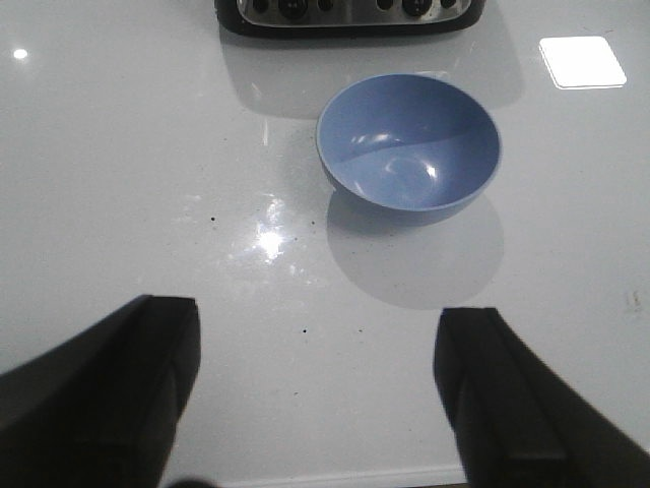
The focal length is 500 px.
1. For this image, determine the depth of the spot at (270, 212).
39.5 centimetres.
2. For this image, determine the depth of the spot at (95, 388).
8.1 centimetres.
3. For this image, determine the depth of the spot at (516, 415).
7.8 centimetres.
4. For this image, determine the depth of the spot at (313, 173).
41.8 centimetres.
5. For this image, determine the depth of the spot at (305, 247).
37.8 centimetres.
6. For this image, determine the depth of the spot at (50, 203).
39.7 centimetres.
